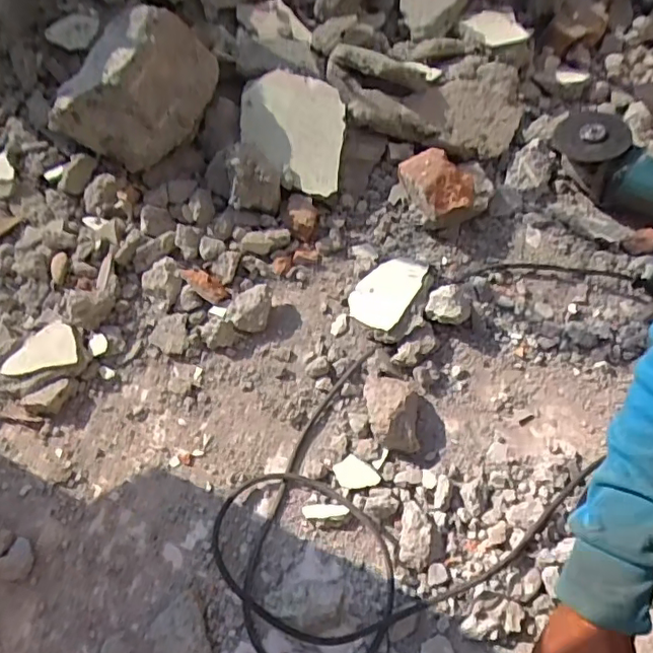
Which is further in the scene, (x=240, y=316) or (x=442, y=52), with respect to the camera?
(x=442, y=52)

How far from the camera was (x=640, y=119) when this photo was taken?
78.3cm

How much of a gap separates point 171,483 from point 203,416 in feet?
0.253

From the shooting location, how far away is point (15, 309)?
26.97 inches

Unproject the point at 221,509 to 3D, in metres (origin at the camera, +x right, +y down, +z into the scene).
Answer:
(-0.107, 0.187, 0.580)

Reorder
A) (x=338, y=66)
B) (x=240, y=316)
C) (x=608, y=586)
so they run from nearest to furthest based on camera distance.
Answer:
(x=608, y=586) < (x=240, y=316) < (x=338, y=66)

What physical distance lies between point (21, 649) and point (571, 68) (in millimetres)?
987

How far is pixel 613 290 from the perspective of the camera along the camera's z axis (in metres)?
0.669

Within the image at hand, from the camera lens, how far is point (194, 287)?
2.179 ft

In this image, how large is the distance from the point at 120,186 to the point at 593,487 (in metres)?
0.632

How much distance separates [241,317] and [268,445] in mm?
148

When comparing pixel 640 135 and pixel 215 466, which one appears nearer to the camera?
pixel 215 466

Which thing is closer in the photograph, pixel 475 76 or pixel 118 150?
pixel 118 150

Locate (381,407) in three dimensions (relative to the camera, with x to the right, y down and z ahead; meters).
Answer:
(0.056, 0.082, 0.578)

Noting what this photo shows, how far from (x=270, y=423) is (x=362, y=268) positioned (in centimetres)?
21.4

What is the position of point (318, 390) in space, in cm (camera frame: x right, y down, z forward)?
(-0.8, 7.1, 62.8)

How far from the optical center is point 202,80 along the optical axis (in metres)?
0.713

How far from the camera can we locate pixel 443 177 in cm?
68.1

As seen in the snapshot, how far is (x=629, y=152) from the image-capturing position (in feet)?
2.254

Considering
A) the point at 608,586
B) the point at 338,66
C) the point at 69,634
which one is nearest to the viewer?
the point at 608,586

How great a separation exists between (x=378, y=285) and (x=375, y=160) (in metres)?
0.193

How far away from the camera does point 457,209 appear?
0.683 metres

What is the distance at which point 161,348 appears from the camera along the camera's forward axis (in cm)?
65.5
